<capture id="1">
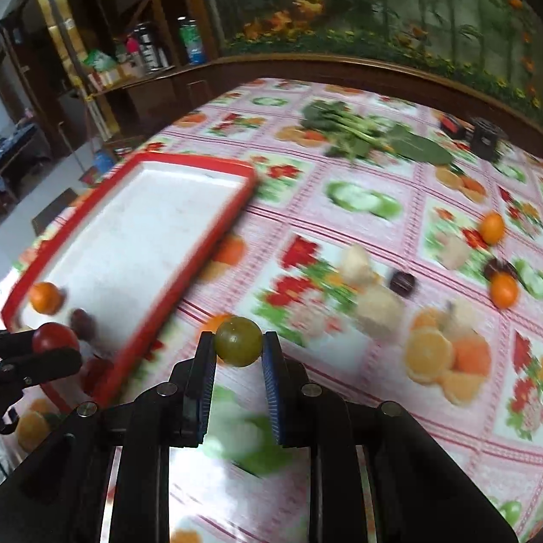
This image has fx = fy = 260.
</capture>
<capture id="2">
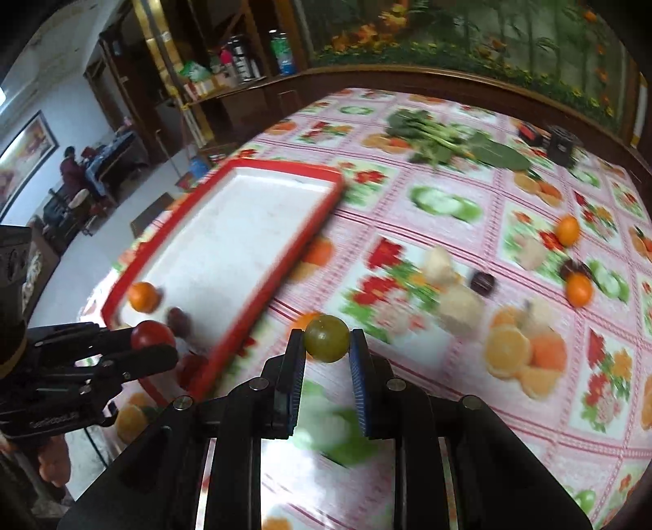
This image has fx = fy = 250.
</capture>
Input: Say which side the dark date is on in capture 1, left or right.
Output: Right
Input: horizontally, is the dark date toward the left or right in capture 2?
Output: Right
